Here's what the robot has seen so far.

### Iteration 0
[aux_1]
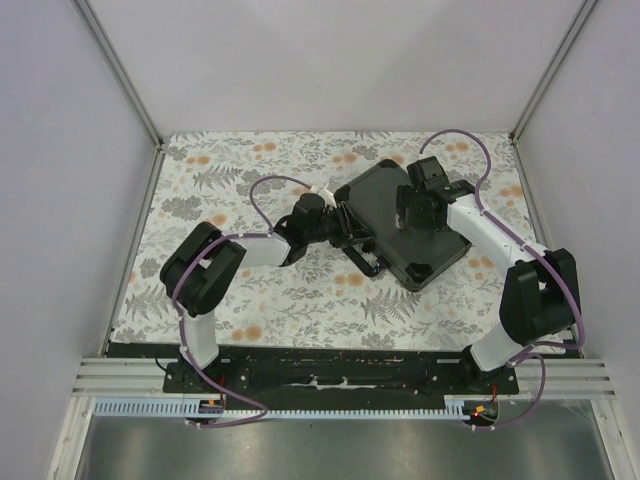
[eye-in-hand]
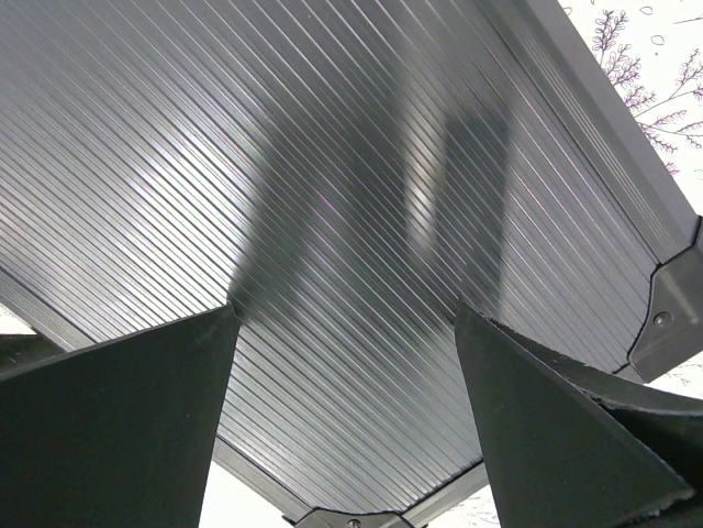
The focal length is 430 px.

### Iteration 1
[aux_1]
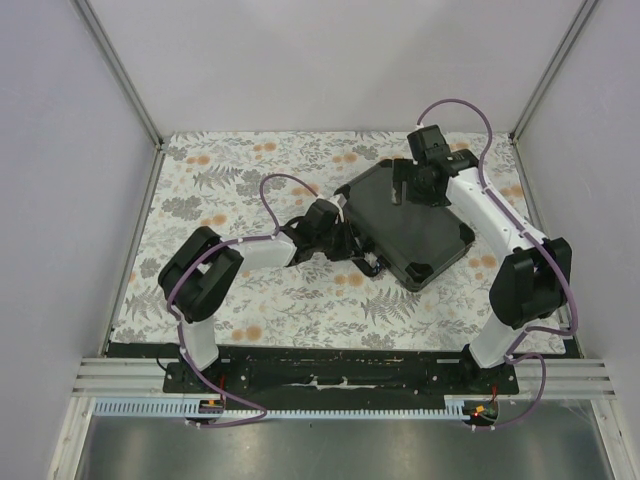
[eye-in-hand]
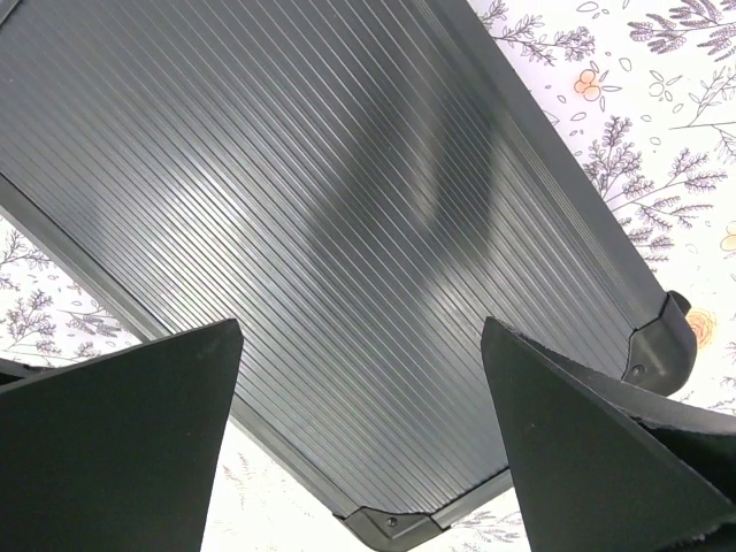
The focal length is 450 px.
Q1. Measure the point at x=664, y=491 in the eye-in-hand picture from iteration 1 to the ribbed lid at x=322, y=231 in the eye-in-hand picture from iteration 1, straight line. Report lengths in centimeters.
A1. 15.3 cm

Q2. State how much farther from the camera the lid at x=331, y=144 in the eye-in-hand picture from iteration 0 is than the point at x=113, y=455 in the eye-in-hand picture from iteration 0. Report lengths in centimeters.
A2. 5.9 cm

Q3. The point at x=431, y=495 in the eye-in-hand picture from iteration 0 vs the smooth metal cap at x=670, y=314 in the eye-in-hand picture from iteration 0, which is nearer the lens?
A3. The smooth metal cap at x=670, y=314 in the eye-in-hand picture from iteration 0

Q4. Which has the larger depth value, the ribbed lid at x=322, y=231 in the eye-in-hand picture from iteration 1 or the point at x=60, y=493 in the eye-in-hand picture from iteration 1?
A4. The ribbed lid at x=322, y=231 in the eye-in-hand picture from iteration 1

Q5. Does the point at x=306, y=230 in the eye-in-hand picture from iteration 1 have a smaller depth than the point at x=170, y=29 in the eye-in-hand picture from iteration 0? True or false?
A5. False

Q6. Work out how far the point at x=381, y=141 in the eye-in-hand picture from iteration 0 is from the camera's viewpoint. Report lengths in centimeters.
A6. 13.1 cm

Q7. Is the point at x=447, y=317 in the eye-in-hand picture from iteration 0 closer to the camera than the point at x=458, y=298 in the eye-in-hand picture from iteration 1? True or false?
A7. True

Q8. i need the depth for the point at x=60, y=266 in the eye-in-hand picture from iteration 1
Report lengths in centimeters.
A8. 20.7 cm

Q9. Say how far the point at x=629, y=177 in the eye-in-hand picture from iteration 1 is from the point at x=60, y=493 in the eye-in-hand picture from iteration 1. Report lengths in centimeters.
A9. 31.1 cm

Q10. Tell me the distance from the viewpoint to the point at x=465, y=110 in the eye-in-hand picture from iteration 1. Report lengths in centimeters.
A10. 17.5 cm

